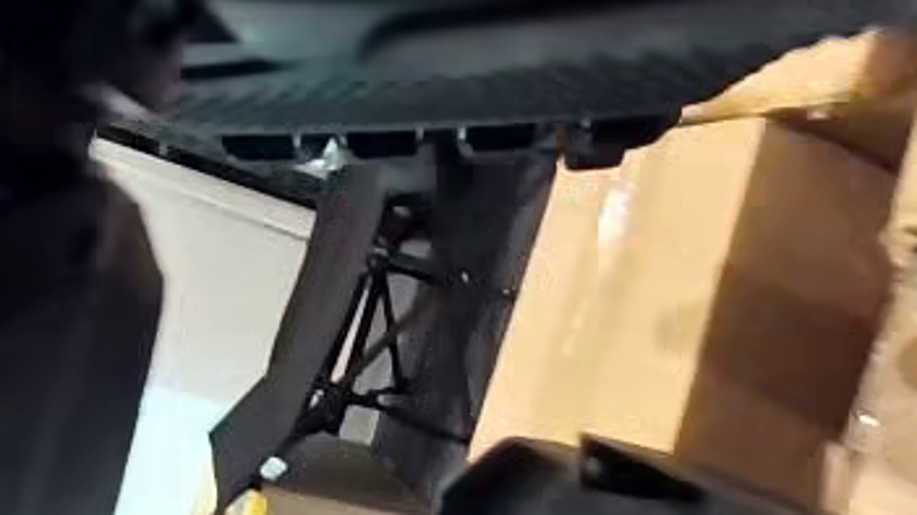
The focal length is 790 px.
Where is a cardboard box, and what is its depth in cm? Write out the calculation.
Position in the image: (704, 288)
Edges: (654, 449), (757, 122)
Size in the image = √((757 - 654)² + (449 - 122)²) = 343 px
True size ≈ 11.0 cm
Depth = focal length × true size / size in the image = 790 × 11.0 / 343 = 25.3 cm
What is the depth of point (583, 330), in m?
0.31
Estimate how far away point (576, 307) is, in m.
0.32
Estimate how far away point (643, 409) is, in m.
0.25
